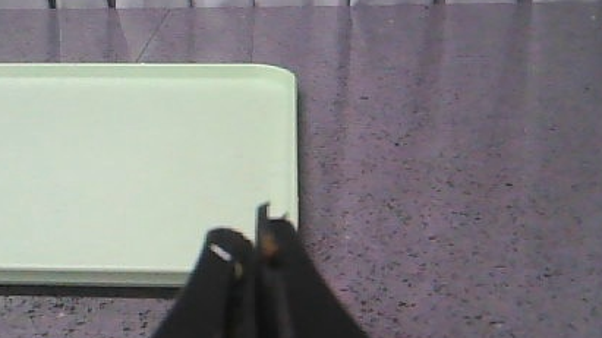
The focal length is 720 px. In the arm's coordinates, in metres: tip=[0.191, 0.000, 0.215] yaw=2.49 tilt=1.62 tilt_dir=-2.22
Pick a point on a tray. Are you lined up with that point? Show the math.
Tray: at (24, 166)
Where the gripper would land if it went straight down: below the image
Offset right in the image ≈ -0.132 m
Offset up in the image ≈ 0.269 m
Image right, in the arm's axes = (cos(yaw), sin(yaw)) = (cos(2.49), sin(2.49)) = (-0.795, 0.606)
Image up, in the arm's axes = (-sin(yaw), cos(yaw)) = (-0.606, -0.795)
Move = offset right · image right + offset up · image up = -0.132 · (-0.795, 0.606) + 0.269 · (-0.606, -0.795) = (-0.058, -0.294) m
New position = tip + move = (0.191, 0.000) + (-0.058, -0.294) = (0.133, -0.294) m
Length of the move = √((-0.058)² + (-0.294)²) = 0.300 m
Lined up (within 0.02 m)? 0.300 ≥ 0.02, so no
